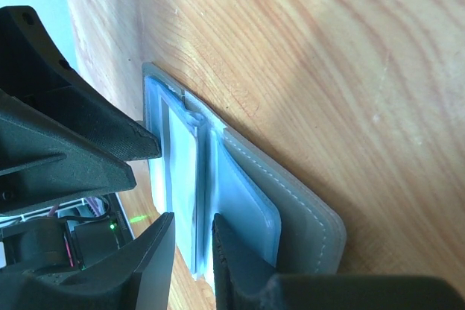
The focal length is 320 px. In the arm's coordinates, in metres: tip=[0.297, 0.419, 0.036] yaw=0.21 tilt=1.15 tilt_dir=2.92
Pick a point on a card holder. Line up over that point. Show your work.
Card holder: pixel (214, 175)
Spot straight below the gripper: (203, 215)
Offset right in the picture ≈ 0.005 m
Offset up in the picture ≈ 0.023 m
Picture right, in the arm's axes = (cos(yaw), sin(yaw)) = (cos(0.21), sin(0.21)) = (0.978, 0.208)
Picture up, in the arm's axes = (-sin(yaw), cos(yaw)) = (-0.208, 0.978)
Move = offset right × picture right + offset up × picture up = 0.005 × (0.978, 0.208) + 0.023 × (-0.208, 0.978) = (0.000, 0.024) m
Goal = tip + move = (0.297, 0.419) + (0.000, 0.024) = (0.297, 0.443) m
Distance to move = √(0.000² + 0.024²) = 0.024 m
Lined up before the move (within 0.02 m)? 0.024 ≥ 0.02, so no
